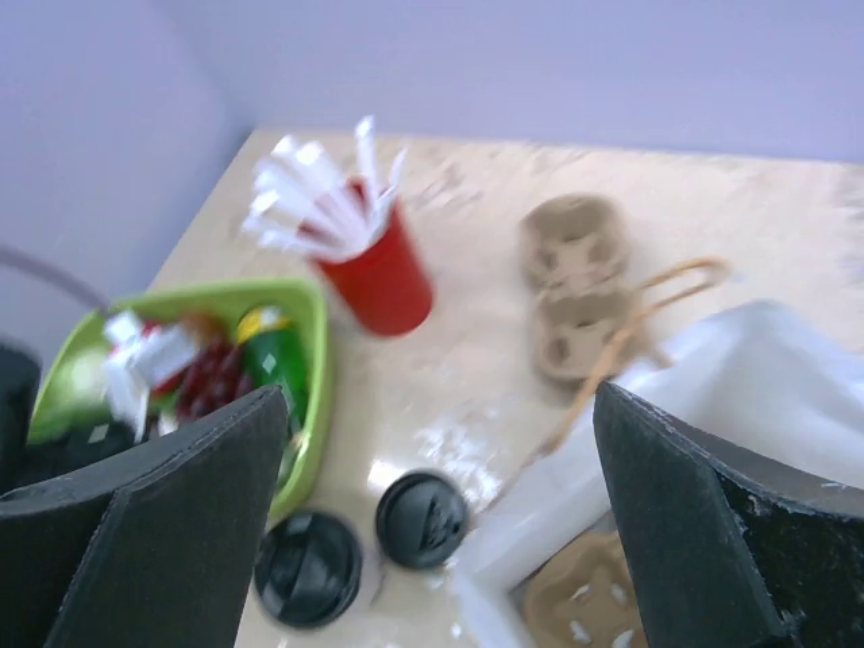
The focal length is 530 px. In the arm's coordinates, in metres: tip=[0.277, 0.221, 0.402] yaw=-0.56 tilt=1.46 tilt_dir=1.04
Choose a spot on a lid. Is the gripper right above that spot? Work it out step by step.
Lid: pixel (421, 519)
Spot straight below the gripper: (548, 577)
Gap right in the picture ≈ -0.116 m
Gap up in the picture ≈ 0.062 m
Picture right, in the arm's axes = (cos(yaw), sin(yaw)) = (cos(-0.56), sin(-0.56)) = (0.847, -0.531)
Picture up, in the arm's axes = (-sin(yaw), cos(yaw)) = (0.531, 0.847)
Move = gap right × picture right + gap up × picture up = -0.116 × (0.847, -0.531) + 0.062 × (0.531, 0.847) = (-0.065, 0.114) m
Goal = tip + move = (0.277, 0.221) + (-0.065, 0.114) = (0.212, 0.335) m
Length of the move = √((-0.065)² + 0.114²) = 0.131 m
Lined up (within 0.02 m)? 0.131 ≥ 0.02, so no
